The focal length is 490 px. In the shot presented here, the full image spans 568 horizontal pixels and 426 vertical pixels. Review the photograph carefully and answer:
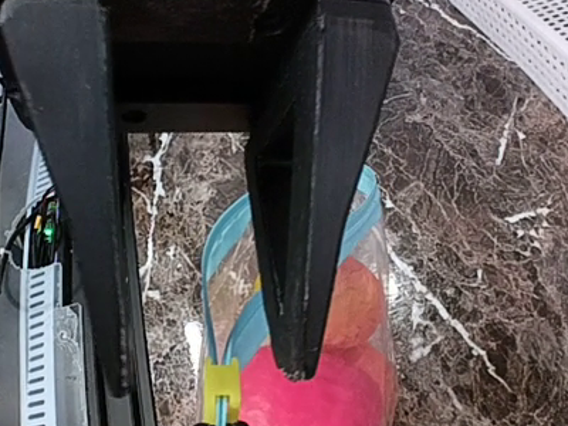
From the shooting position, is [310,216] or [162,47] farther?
[162,47]

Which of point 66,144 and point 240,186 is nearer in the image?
point 66,144

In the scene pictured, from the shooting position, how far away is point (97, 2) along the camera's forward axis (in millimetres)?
76

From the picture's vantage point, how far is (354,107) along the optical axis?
93 millimetres

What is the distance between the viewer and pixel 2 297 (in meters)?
0.421

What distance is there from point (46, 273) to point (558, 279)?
17.41 inches

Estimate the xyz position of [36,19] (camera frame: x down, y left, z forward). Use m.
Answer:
(-0.034, 0.043, 0.072)

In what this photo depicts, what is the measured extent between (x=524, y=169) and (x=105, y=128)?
0.377 m

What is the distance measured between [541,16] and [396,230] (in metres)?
0.315

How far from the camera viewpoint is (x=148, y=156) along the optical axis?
48.3 cm

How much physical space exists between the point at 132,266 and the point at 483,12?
0.415 m

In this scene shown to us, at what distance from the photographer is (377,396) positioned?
0.633 feet

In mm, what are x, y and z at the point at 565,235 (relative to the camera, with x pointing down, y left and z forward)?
(18, -219, 335)

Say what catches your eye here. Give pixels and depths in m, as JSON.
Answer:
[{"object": "yellow slider", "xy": [222, 386], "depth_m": 0.101}]

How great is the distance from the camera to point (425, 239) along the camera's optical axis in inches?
14.34

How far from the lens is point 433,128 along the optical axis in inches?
16.52

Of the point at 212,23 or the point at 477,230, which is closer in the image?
the point at 212,23

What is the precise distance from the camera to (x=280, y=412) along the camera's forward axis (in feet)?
0.550
